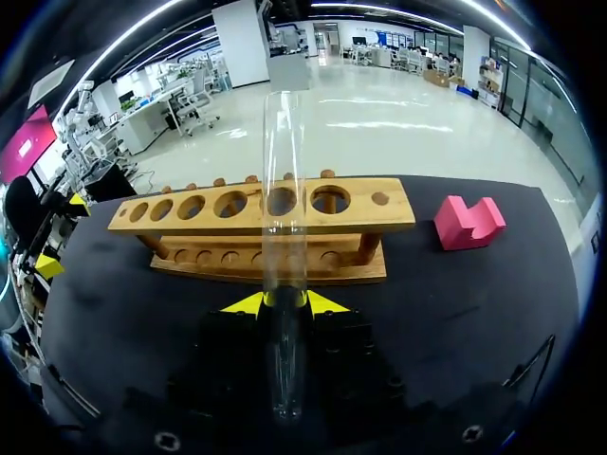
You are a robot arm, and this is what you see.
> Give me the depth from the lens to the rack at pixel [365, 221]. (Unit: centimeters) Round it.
10 centimeters
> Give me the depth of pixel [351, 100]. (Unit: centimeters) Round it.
258 centimeters
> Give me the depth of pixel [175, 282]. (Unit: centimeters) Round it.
18 centimeters
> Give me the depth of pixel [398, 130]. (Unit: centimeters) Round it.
190 centimeters
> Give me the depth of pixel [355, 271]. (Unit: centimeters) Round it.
15 centimeters
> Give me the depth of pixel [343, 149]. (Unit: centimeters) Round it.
174 centimeters
